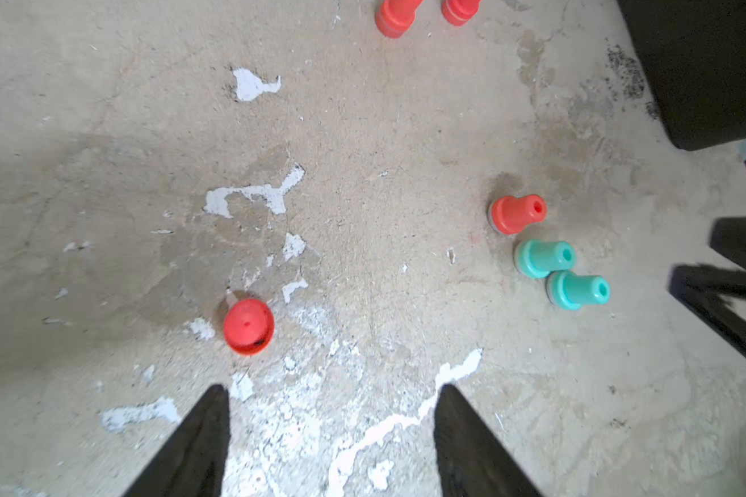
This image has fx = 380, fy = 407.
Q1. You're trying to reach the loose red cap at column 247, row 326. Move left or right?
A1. Left

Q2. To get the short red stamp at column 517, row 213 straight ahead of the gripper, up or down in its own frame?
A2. Down

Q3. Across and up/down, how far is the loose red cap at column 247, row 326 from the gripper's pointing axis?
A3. 4.7 cm to the left, 6.4 cm down

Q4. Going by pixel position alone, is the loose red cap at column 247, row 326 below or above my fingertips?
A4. Above

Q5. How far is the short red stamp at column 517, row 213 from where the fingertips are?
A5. ~20.8 cm

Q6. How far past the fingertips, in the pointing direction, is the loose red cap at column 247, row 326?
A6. ~8.9 cm

